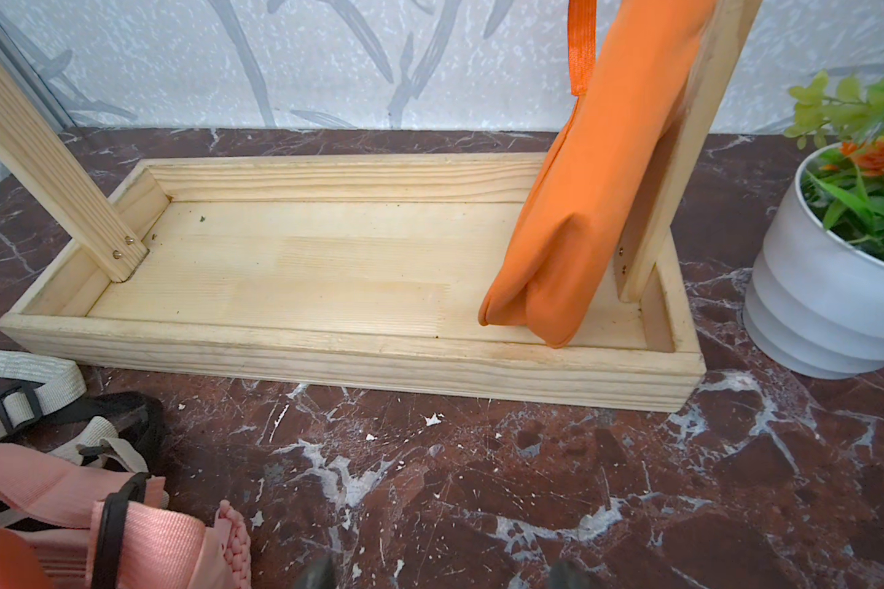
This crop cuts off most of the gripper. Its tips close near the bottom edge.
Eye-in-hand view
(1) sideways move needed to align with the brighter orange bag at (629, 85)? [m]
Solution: 0.064 right
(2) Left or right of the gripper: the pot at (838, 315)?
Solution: right
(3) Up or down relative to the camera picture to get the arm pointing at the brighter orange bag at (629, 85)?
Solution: up
